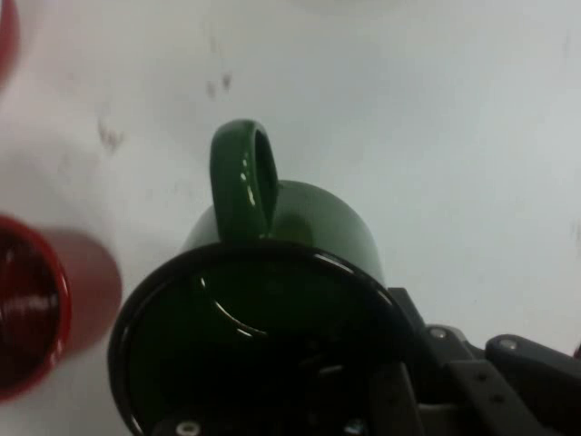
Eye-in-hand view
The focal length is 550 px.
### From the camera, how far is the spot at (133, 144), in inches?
Roughly 14.1 in.

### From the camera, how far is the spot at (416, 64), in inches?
Roughly 13.8 in.

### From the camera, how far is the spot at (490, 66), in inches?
Roughly 13.7 in.

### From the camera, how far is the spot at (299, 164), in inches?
Roughly 13.8 in.

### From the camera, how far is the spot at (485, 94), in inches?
Roughly 13.7 in.

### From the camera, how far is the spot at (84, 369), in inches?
Roughly 13.8 in.

